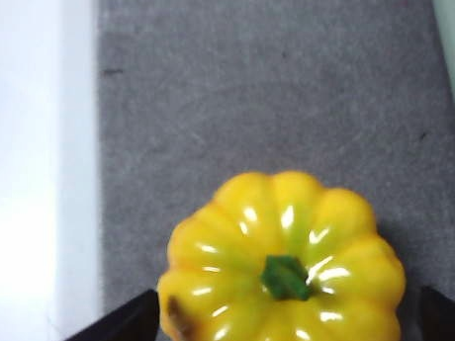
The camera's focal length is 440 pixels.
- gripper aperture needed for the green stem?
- 1.3 cm.
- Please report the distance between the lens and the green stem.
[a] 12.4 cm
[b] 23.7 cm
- [a]
